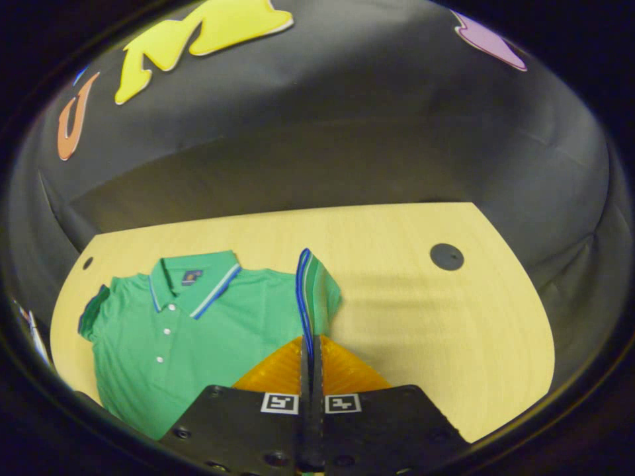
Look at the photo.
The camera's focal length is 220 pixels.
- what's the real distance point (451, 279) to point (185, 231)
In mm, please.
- Around 460 mm.
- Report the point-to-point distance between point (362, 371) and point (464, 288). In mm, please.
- Around 198 mm.
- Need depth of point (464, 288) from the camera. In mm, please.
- Around 207 mm.
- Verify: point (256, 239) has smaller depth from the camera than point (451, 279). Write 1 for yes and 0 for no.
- 0
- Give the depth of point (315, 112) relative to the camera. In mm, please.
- Around 225 mm.
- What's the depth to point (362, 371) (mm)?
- Around 86 mm.
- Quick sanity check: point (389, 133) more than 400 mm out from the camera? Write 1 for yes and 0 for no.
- 0
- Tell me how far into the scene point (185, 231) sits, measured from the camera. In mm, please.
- Around 364 mm.
